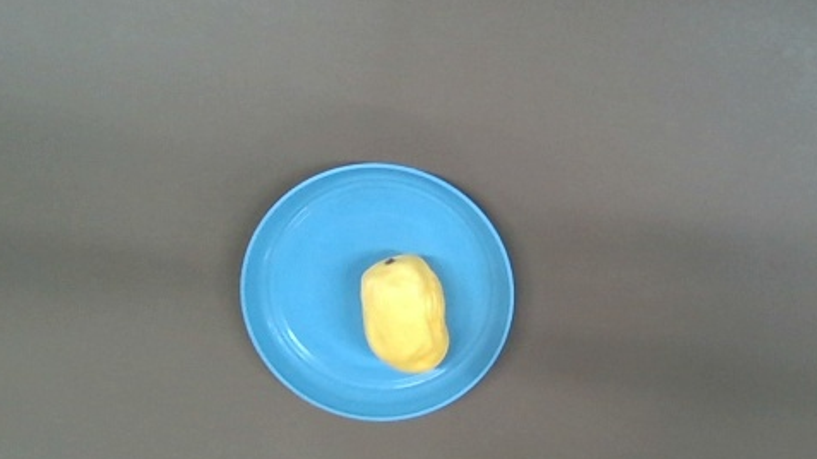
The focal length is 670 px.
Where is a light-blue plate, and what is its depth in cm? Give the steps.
Position in the image: (351, 216)
Edge pixels: (242, 292), (512, 292)
Span in pixels = 512 − 242 = 270 px
True span ≈ 19.8 cm
Distance = focal length × true span ÷ span in pixels = 670 × 19.8 ÷ 270 = 49.1 cm
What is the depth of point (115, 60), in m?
0.459
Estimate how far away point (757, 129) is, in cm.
47.0
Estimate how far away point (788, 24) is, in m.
0.450
